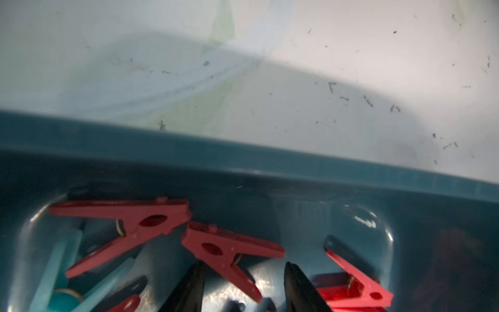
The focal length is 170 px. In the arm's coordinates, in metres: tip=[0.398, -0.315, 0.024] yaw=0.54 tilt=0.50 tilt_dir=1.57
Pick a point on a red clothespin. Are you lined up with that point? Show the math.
Red clothespin: at (215, 245)
Going straight down, the gripper lands at: (243, 262)
Error right in the image ≈ -0.016 m
Error up in the image ≈ 0.014 m
Image right, in the arm's axes = (cos(yaw), sin(yaw)) = (cos(0.54), sin(0.54)) = (0.858, 0.514)
Image up, in the arm's axes = (-sin(yaw), cos(yaw)) = (-0.514, 0.858)
Move = error right · image right + error up · image up = -0.016 · (0.858, 0.514) + 0.014 · (-0.514, 0.858) = (-0.021, 0.004) m
New position = tip + move = (0.398, -0.315) + (-0.021, 0.004) = (0.377, -0.311) m
Length of the move = √((-0.021)² + 0.004²) = 0.021 m
Lined up (within 0.02 m)? 0.021 ≥ 0.02, so no
